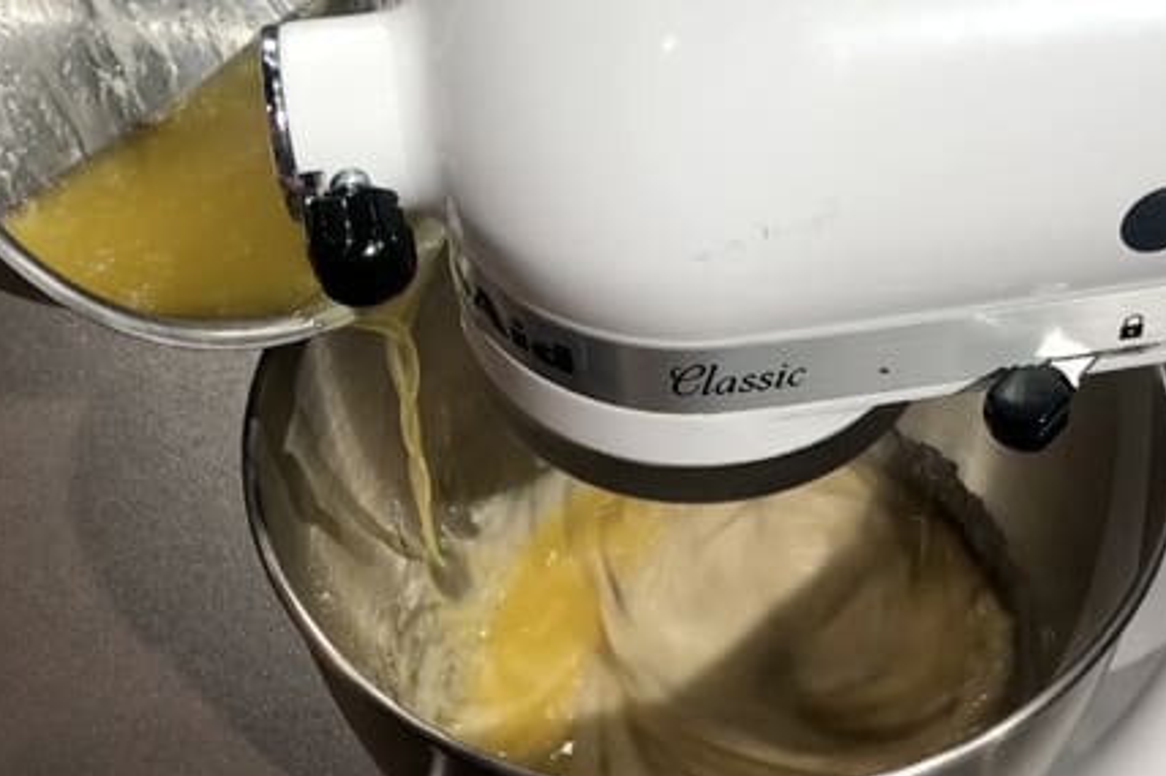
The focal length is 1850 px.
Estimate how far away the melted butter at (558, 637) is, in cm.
82.1
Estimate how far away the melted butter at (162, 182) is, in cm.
56.1
